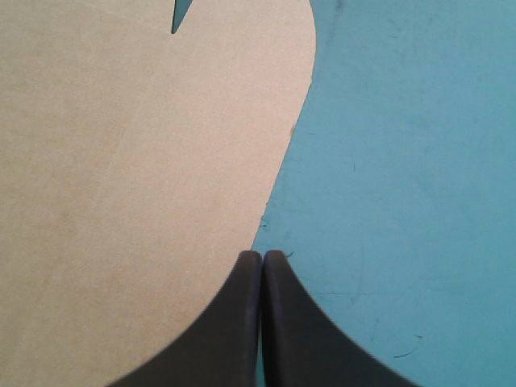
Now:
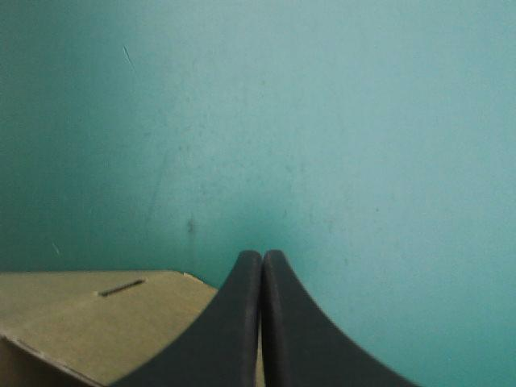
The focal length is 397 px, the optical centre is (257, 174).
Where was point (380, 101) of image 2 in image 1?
out of view
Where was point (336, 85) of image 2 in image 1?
out of view
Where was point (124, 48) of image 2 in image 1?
out of view
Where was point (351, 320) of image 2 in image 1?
[470, 121]
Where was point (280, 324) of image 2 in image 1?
on the gripper
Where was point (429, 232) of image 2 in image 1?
out of view
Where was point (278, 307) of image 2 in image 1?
on the gripper
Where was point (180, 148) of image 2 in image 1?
out of view
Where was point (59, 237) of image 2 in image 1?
out of view
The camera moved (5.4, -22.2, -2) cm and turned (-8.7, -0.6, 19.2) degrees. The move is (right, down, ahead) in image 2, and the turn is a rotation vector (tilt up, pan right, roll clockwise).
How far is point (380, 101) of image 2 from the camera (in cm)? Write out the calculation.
Same point in image 1: out of view, so can't triangulate
Depth by eye ≈ 29.4 cm
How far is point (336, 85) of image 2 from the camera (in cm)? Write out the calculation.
Same point in image 1: out of view, so can't triangulate
Depth by eye ≈ 29.6 cm
